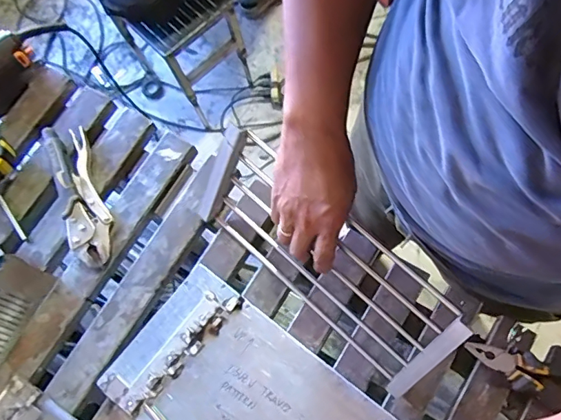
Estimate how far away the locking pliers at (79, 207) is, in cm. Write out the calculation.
Edge pixels: (69, 130), (104, 265)
Physical span across the view ≈ 19.3 cm
Span in the image = sqrt((104 - 69)^2 + (265 - 130)^2) = 139 px
Focal length ≈ 470 px
Distance from the camera = focal length * physical span / span in the image = 470 * 19.3 / 139 = 65.3 cm
